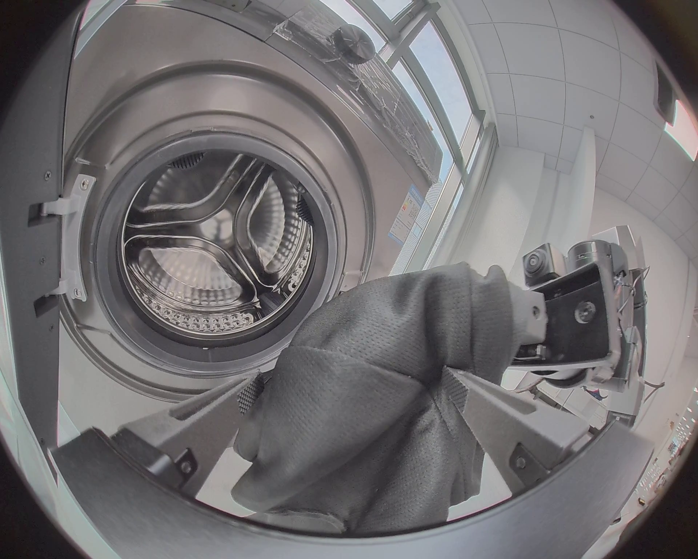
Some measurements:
What's the camera depth reading for the steel drum near x=219, y=248? Report lengths in centimeters. 40.4cm
Find the depth of the spot at x=457, y=128. Report lengths in centimeters. 159.0cm
How far from the camera would you say the spot at x=465, y=172 is? Report lengths in centimeters. 190.7cm
Please determine whether the spot at x=376, y=223 is closer to the camera than the spot at x=335, y=126. Answer yes or no. No
Estimate depth: the spot at x=301, y=242. Report lengths in centimeters. 55.0cm
distance from the spot at x=259, y=149 to the steel drum near x=219, y=248? Report lengths in centimeters. 33.7cm
